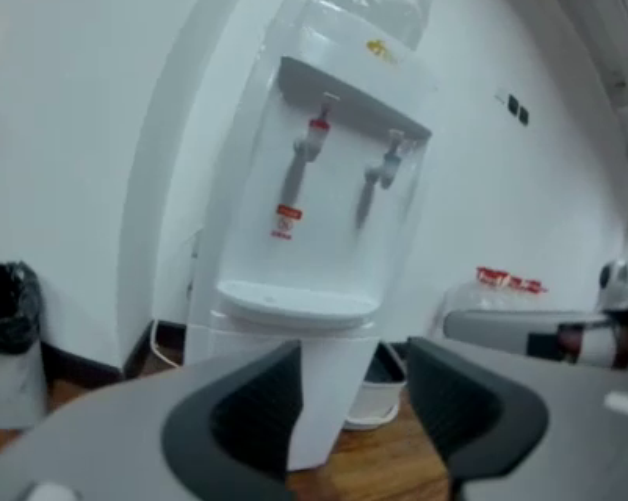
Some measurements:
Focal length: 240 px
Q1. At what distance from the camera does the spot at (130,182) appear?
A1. 37.3 centimetres

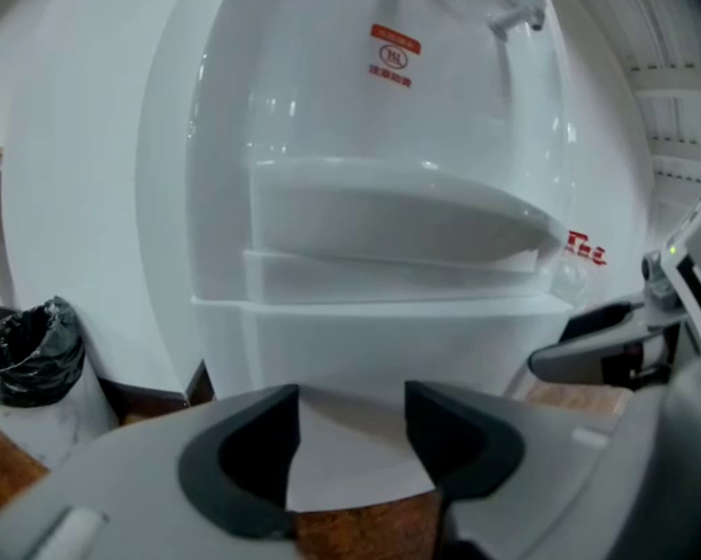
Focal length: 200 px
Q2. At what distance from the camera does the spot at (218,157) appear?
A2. 6.2 centimetres

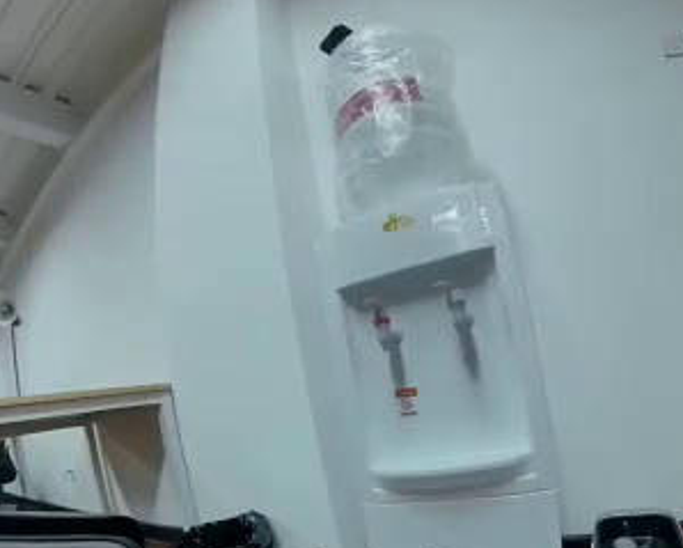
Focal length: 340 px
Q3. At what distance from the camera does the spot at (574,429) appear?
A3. 63.6 centimetres

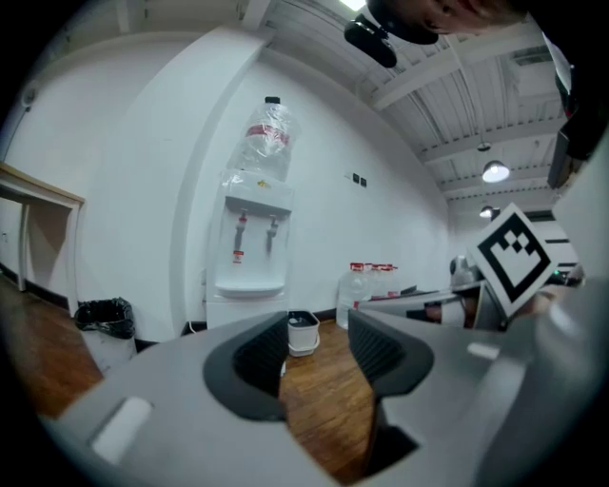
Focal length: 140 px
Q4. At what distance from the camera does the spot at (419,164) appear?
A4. 256.7 centimetres

